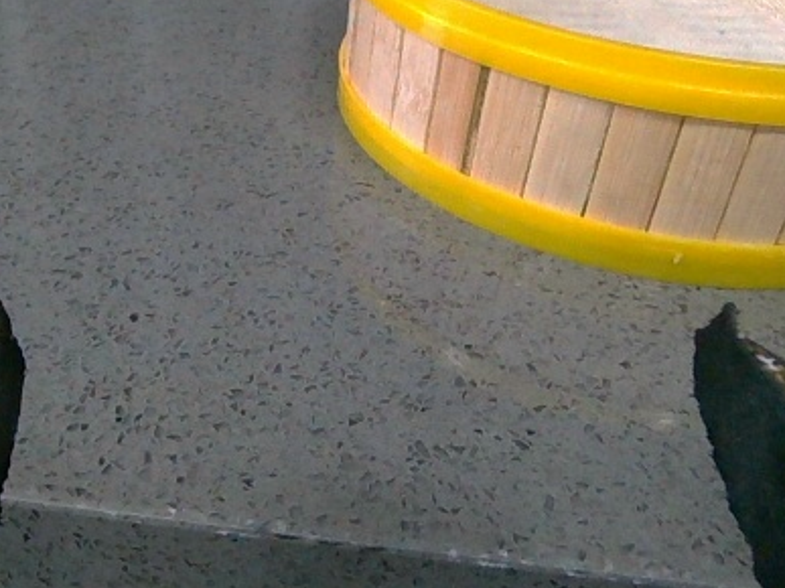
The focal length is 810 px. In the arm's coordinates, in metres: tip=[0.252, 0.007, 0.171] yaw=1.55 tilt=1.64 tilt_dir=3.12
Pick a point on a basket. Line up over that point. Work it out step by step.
Basket: pixel (753, 161)
Where the gripper would land: below the picture
Error right in the picture: about 0.117 m
Error up in the picture: about 0.108 m
Picture right, in the arm's axes = (cos(yaw), sin(yaw)) = (cos(1.55), sin(1.55)) = (0.021, 1.000)
Picture up, in the arm's axes = (-sin(yaw), cos(yaw)) = (-1.000, 0.021)
Move = error right * picture right + error up * picture up = 0.117 * (0.021, 1.000) + 0.108 * (-1.000, 0.021) = (-0.106, 0.119) m
Target = tip + move = (0.252, 0.007) + (-0.106, 0.119) = (0.146, 0.126) m
Distance to move = sqrt((-0.106)^2 + 0.119^2) = 0.159 m
Already lined up (within 0.02 m)? 0.159 >= 0.02, so no
